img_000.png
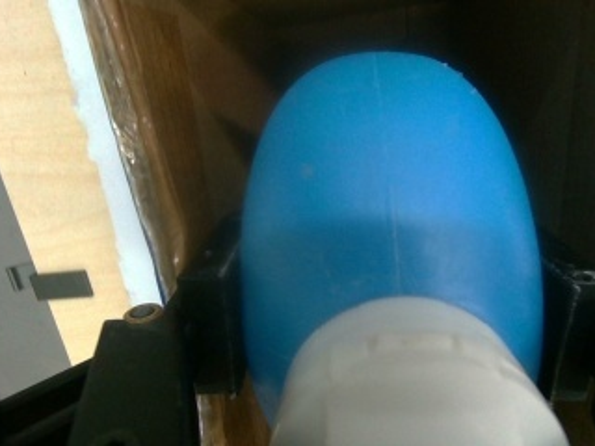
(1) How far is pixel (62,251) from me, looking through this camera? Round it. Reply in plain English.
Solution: Pixel (62,251) sits about 0.30 m away.
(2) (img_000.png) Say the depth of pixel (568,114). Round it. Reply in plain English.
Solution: Around 0.09 m.
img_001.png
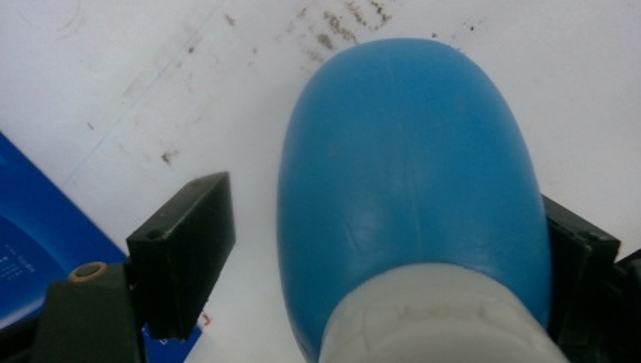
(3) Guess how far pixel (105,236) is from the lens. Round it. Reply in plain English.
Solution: Depth: 0.25 m.
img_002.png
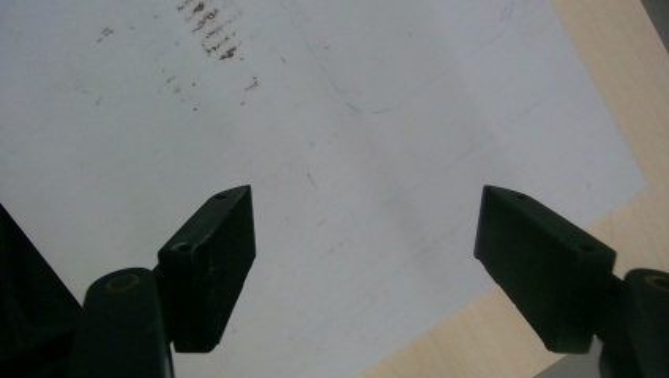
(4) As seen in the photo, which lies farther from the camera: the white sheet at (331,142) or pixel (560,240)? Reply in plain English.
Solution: Probably the white sheet at (331,142).
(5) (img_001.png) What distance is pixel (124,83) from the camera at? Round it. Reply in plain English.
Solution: Close to 0.22 m.
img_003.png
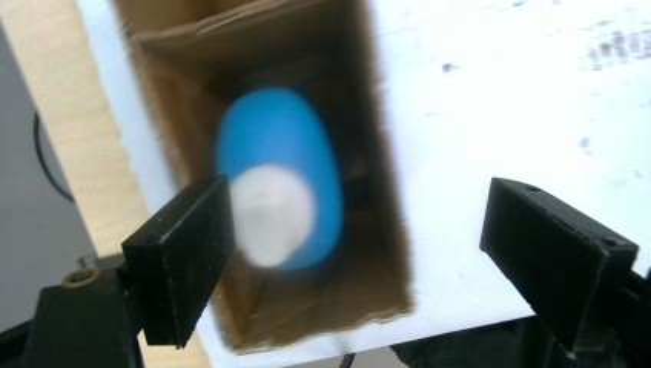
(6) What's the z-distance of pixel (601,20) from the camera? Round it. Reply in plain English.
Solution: 0.28 m or so.
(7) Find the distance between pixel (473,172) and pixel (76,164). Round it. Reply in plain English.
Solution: Roughly 0.39 m.
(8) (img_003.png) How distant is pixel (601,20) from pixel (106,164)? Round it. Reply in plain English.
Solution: 0.47 m
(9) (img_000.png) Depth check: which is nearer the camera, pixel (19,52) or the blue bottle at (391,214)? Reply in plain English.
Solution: Looks like the blue bottle at (391,214).
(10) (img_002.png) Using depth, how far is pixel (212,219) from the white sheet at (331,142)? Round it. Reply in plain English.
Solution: I'd say 0.23 m.
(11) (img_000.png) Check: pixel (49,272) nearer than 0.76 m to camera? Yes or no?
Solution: Yes.
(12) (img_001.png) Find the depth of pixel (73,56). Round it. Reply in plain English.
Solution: The camera is 0.22 m from pixel (73,56).
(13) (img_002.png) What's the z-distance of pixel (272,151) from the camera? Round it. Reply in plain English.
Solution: I'd estimate 0.30 m.
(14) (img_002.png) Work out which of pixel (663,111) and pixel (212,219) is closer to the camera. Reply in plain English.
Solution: Should be pixel (212,219).
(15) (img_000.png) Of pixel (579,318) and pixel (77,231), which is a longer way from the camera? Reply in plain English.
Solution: Farther: pixel (77,231)
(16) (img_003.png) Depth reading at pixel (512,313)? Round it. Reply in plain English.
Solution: It's 0.33 m away.
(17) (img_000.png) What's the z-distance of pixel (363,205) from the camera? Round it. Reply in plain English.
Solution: About 0.07 m from the camera.
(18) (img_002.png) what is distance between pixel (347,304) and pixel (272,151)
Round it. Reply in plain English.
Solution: Best guess: 0.16 m.
